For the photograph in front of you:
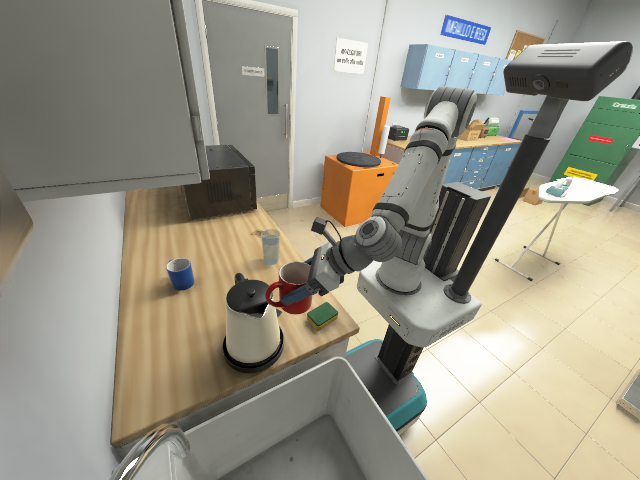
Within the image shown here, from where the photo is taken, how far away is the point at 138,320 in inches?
33.20

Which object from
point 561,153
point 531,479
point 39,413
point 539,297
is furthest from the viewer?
point 561,153

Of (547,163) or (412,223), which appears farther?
(547,163)

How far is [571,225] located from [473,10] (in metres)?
3.282

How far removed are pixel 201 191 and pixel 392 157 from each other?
2738 millimetres

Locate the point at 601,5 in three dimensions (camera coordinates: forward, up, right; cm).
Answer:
(439.6, 395.9, 475.3)

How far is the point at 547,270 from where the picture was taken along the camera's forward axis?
2.810 meters

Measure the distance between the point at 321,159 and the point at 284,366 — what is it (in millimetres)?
2985

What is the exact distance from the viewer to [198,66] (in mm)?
2280

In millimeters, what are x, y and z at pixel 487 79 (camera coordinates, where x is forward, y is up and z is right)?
(3761, 2318, 2419)

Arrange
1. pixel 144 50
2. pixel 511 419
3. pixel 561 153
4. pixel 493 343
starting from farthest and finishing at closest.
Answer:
pixel 561 153 > pixel 493 343 > pixel 511 419 > pixel 144 50

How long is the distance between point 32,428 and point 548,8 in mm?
6657

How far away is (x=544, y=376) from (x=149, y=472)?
2276mm

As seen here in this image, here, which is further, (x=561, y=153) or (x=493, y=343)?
(x=561, y=153)

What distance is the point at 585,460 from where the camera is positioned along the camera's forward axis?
54.16 inches

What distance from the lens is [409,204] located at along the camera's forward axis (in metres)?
0.488

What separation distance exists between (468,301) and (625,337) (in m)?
2.401

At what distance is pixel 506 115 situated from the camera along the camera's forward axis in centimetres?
494.6

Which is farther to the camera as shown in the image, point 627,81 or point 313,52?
point 627,81

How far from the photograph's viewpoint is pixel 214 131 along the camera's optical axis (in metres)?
2.590

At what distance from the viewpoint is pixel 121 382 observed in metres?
0.682

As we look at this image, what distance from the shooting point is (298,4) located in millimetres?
2414

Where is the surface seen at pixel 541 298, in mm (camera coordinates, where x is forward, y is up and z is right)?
(2422, -544, 2060)
